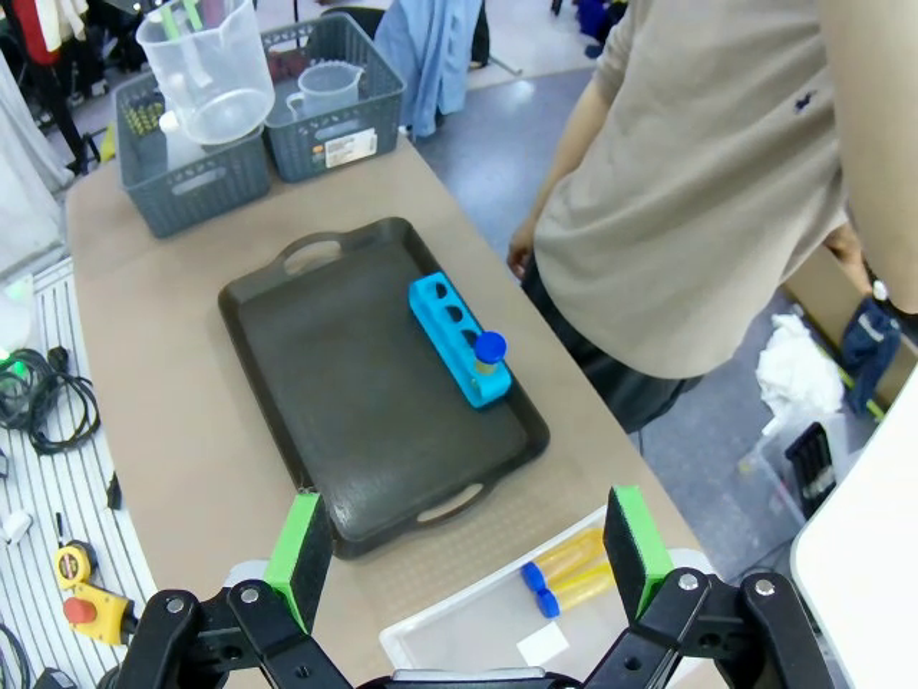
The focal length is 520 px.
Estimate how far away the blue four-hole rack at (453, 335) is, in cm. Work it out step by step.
Real size ≈ 17.5 cm
Edges: (427, 276), (502, 396)
Size in pixels = √((502 - 427)² + (396 - 276)²) = 142 px
Distance from the camera = focal length × real size / size in pixels = 520 × 17.5 / 142 = 64.1 cm
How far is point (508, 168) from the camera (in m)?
2.089
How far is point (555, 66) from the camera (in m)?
2.512
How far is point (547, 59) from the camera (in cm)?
253.5
